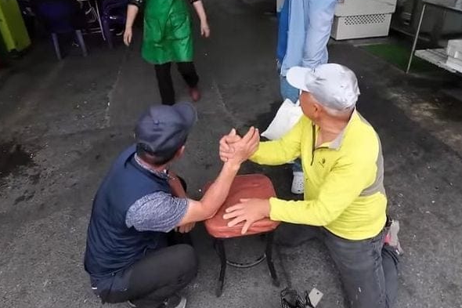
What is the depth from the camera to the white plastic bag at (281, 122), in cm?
214.1
